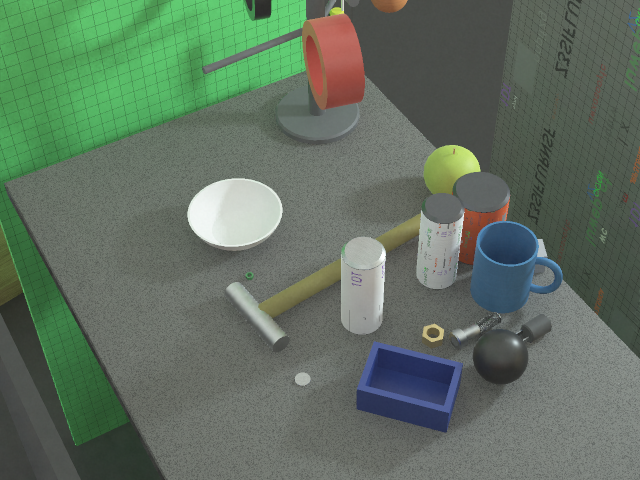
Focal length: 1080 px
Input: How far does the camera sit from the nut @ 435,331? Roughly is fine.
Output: about 4 feet
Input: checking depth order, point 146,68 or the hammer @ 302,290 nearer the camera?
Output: the hammer @ 302,290
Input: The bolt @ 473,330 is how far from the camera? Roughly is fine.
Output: about 4 feet
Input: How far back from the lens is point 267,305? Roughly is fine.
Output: about 4 feet
